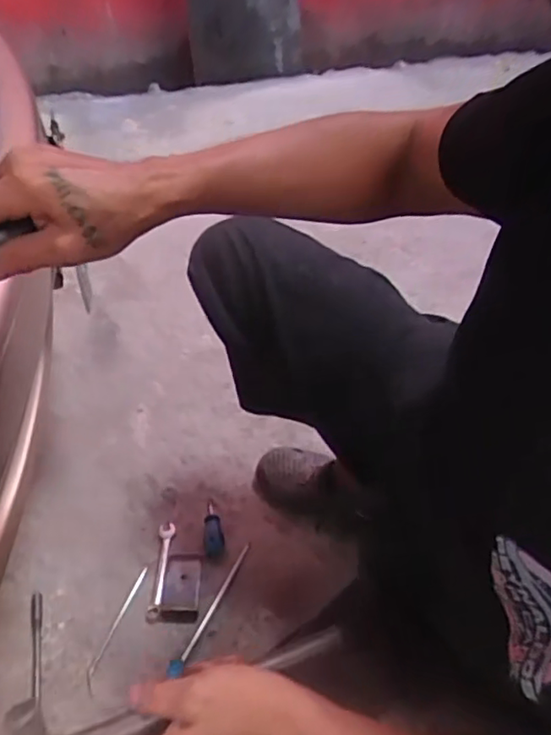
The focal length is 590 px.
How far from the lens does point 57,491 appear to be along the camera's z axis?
3.076 feet

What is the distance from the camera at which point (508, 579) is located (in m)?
0.335

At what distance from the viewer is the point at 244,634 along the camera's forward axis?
791mm

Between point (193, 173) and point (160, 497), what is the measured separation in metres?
0.644

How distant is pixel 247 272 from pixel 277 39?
1.536 meters

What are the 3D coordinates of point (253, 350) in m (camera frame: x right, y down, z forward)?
(-0.025, -0.019, 0.660)

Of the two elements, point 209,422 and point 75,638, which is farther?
point 209,422

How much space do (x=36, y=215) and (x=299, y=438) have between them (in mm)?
702

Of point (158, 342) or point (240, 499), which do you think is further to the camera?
point (158, 342)

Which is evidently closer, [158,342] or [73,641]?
[73,641]

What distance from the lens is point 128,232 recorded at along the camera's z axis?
412mm

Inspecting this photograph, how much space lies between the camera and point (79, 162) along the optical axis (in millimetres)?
401

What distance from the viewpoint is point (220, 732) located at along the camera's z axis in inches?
15.75

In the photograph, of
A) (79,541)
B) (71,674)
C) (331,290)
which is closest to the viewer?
(331,290)

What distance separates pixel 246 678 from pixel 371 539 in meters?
0.311

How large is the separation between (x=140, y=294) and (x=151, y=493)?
474mm

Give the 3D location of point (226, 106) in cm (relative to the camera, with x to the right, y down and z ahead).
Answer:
(-15.6, -82.5, 186.8)

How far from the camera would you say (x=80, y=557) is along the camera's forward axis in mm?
861

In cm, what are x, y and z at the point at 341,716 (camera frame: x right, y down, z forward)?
(4.6, 24.2, 40.8)

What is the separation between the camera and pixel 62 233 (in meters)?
0.389

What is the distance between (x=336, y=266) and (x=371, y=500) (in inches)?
11.09

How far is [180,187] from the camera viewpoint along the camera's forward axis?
16.56 inches

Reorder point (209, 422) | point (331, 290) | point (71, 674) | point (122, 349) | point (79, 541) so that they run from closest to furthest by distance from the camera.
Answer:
point (331, 290) < point (71, 674) < point (79, 541) < point (209, 422) < point (122, 349)
